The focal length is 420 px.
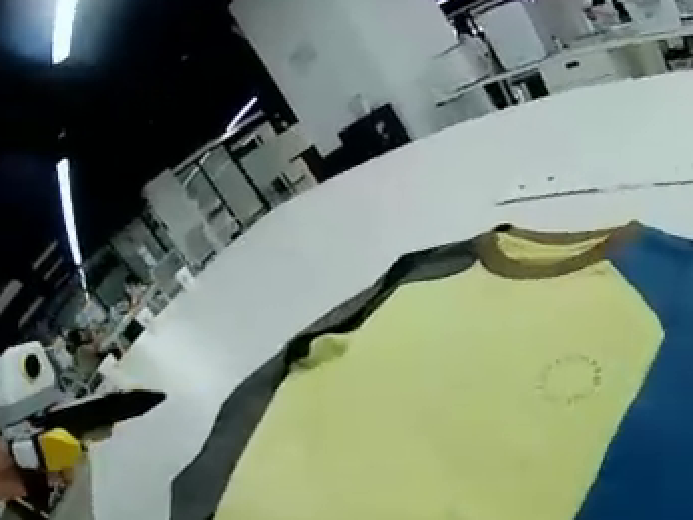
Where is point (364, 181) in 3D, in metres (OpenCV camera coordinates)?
(0.036, -0.186, 0.999)

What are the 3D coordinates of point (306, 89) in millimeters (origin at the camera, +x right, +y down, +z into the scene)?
(-380, -1344, 3156)

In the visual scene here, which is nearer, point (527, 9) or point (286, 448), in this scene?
point (286, 448)

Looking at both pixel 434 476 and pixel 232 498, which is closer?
pixel 434 476

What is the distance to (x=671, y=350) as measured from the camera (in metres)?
0.144

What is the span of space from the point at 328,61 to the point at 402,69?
1.798 feet

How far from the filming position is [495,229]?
0.353 m

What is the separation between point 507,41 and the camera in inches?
81.33

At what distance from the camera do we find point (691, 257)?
0.185 meters

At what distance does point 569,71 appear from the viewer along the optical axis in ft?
6.057

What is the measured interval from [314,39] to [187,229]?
12.265ft

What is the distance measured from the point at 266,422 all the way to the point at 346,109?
9.749 ft

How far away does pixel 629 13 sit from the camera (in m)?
1.518

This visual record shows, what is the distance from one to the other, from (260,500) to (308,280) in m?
0.382

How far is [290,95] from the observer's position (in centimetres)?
330.8

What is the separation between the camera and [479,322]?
25.5 cm

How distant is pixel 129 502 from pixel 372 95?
2.787 metres

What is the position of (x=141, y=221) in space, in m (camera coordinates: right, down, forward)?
(-2.964, -0.686, 5.598)

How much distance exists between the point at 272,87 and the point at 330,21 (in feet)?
3.029

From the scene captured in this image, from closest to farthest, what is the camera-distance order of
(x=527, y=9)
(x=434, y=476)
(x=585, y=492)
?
(x=585, y=492) → (x=434, y=476) → (x=527, y=9)

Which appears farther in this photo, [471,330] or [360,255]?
[360,255]

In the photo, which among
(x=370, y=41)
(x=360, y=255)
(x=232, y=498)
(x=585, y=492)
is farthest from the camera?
(x=370, y=41)

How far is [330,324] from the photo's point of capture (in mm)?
389
